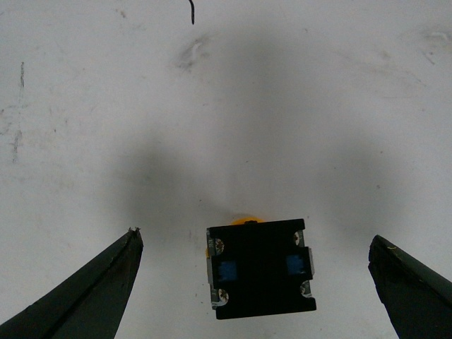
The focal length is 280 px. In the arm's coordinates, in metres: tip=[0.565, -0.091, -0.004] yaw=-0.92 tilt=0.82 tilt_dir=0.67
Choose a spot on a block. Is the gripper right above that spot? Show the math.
Block: at (260, 268)
Spot straight below the gripper: (251, 232)
Offset right in the picture ≈ 0.002 m
Offset up in the picture ≈ -0.012 m
Picture right, in the arm's axes = (cos(yaw), sin(yaw)) = (cos(-0.92), sin(-0.92)) = (0.606, -0.796)
Picture up, in the arm's axes = (-sin(yaw), cos(yaw)) = (0.796, 0.606)
Move = offset right * picture right + offset up * picture up = 0.002 * (0.606, -0.796) + (-0.012) * (0.796, 0.606) = (-0.008, -0.009) m
Target = tip + move = (0.565, -0.091) + (-0.008, -0.009) = (0.557, -0.100) m
Distance to move = sqrt((-0.008)^2 + (-0.009)^2) = 0.012 m
Lined up (within 0.02 m)? 0.012 < 0.02, so yes
